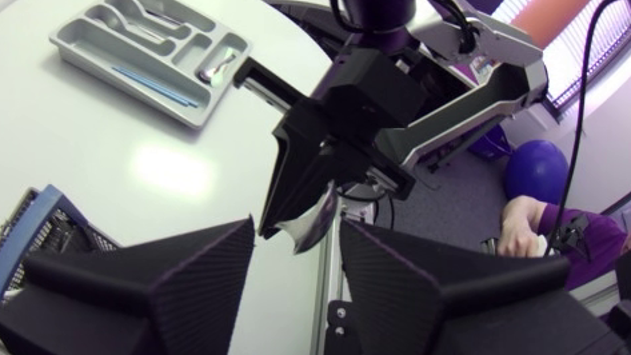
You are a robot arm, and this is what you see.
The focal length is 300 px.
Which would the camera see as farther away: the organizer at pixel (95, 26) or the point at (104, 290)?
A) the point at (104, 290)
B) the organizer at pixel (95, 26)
B
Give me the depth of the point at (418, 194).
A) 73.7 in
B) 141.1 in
A
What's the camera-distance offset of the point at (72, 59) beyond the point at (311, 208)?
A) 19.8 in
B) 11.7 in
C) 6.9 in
C
